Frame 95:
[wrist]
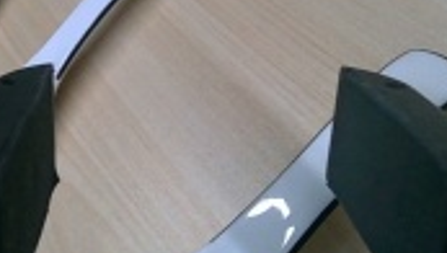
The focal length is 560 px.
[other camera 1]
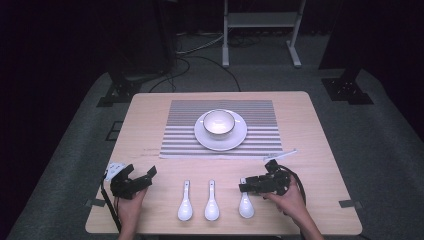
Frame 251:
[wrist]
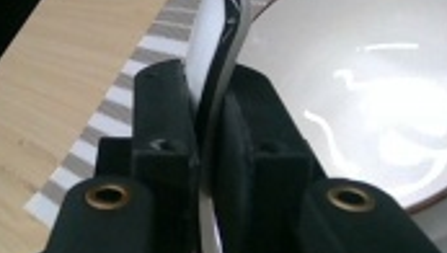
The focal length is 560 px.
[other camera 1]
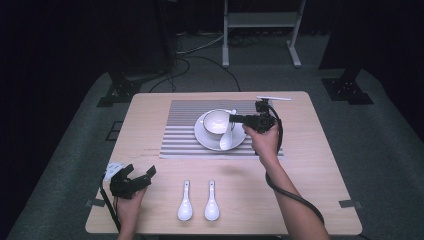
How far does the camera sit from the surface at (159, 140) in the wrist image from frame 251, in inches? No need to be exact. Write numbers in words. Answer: Three inches.
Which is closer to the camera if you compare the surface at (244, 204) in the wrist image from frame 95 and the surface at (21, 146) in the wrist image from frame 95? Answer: The surface at (21, 146) in the wrist image from frame 95.
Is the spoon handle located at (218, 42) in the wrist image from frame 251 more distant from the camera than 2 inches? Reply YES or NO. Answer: YES.
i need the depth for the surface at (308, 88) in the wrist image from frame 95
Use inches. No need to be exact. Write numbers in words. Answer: Six inches.
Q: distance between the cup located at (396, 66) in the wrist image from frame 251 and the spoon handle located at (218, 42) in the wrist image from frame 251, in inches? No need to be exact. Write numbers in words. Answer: Seven inches.
